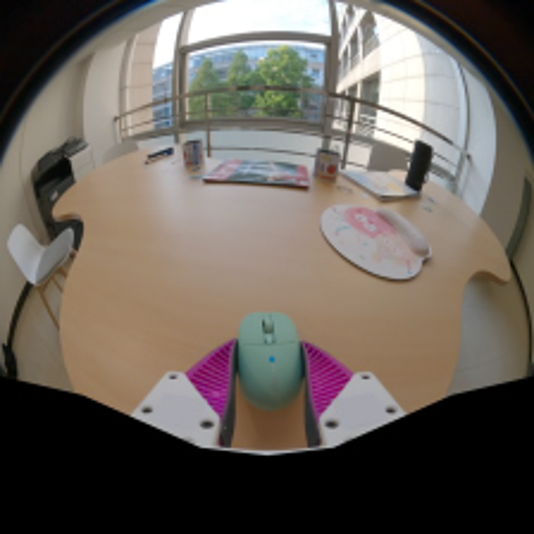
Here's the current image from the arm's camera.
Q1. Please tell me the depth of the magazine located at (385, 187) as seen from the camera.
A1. ~55.1 centimetres

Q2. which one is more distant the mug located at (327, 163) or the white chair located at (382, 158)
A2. The white chair

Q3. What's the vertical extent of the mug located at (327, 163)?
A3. ~8.3 centimetres

